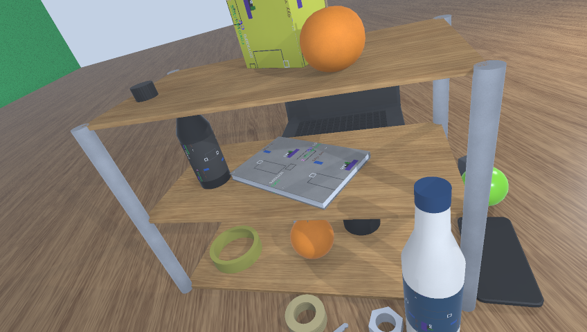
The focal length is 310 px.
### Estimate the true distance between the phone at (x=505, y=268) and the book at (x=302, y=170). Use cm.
31.1 cm

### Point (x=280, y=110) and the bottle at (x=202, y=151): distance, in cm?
72.6 cm

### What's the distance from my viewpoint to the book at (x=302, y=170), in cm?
44.4 cm

